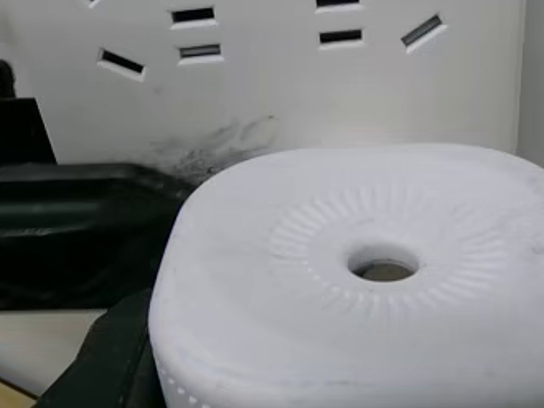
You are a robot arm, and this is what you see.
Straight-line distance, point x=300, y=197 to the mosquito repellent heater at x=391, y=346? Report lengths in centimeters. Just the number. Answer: 3.2
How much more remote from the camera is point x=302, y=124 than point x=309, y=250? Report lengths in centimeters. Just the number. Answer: 3.6
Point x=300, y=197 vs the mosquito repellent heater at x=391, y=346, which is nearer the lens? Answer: mosquito repellent heater at x=391, y=346
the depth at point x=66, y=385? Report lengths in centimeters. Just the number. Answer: 6.9
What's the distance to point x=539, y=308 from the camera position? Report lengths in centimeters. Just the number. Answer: 6.5
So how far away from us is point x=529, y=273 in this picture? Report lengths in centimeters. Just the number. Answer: 7.0
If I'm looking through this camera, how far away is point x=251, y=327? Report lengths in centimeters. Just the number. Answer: 6.6
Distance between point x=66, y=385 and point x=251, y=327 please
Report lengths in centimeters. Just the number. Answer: 2.1
